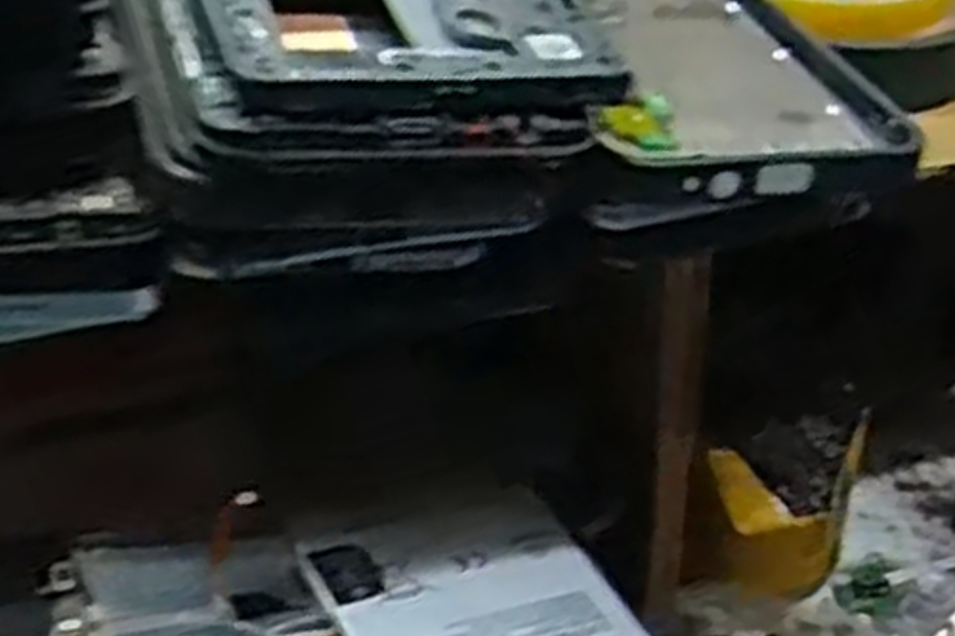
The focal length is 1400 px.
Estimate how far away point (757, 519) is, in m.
0.417
